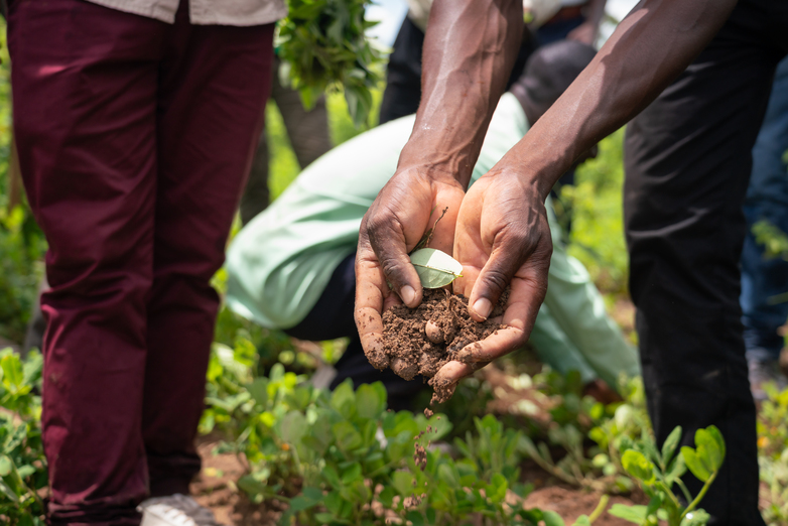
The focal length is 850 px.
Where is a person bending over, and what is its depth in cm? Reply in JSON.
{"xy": [326, 238], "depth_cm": 136.5}
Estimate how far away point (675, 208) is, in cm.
105.2
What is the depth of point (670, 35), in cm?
83.5
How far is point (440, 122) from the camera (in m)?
0.91
